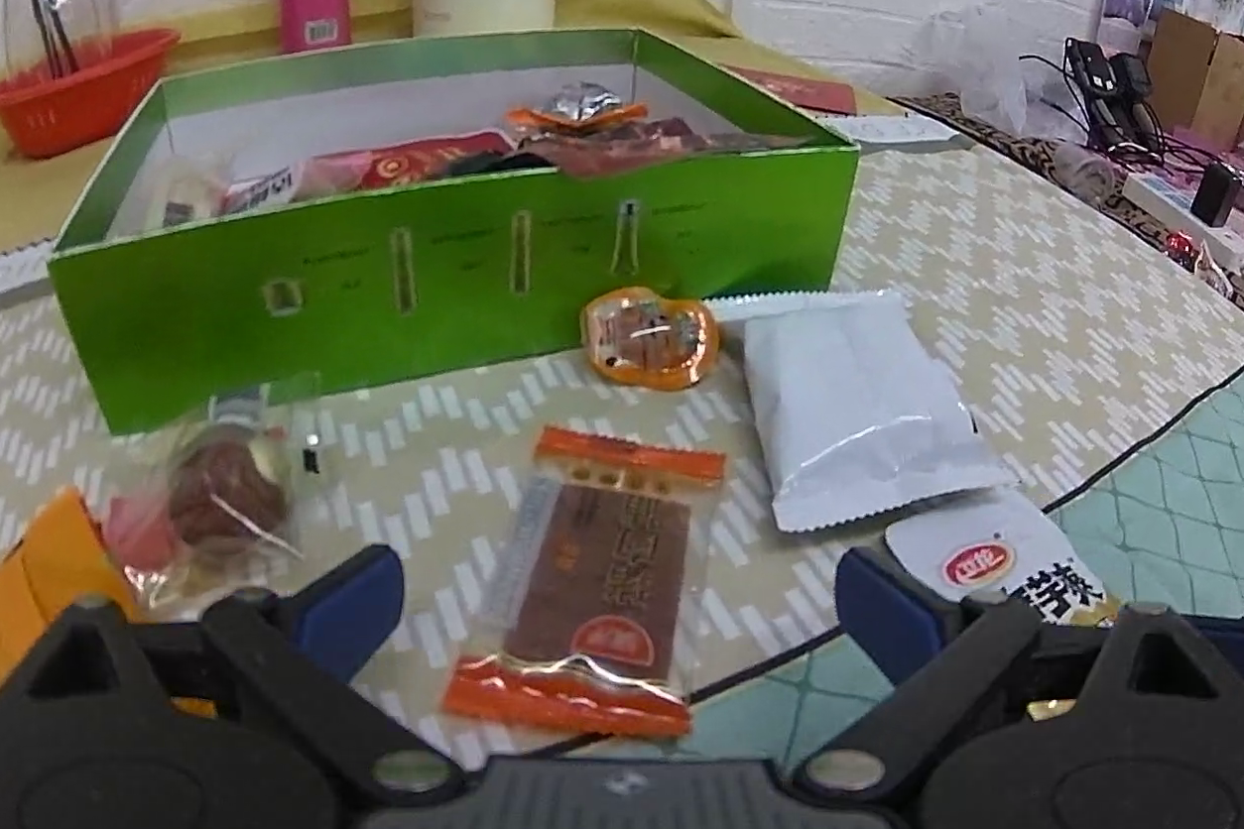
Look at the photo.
[request] Camera directions only: what left/right, up/down and forward/back move takes the long orange-and-brown snack strip seen at (600, 570) to the round orange packet seen at (650, 337)? (Unit: cm)
[reply] right 1.4 cm, then up 6.2 cm, then forward 6.2 cm
[request] How do I get the white pouch seen at (868, 402) to the location of the green open box seen at (451, 273)? Answer in camera directions: left/right, up/down, forward/back. (Unit: cm)
[reply] left 12.5 cm, then up 3.9 cm, then forward 1.1 cm
[request] The red basket seen at (79, 89) stays put; if you carried the green open box seen at (451, 273) there, would you move it right or left across the image?
[reply] left
[request] For reaching the round orange packet, does the red basket seen at (79, 89) go up or down in the picture?
[reply] down
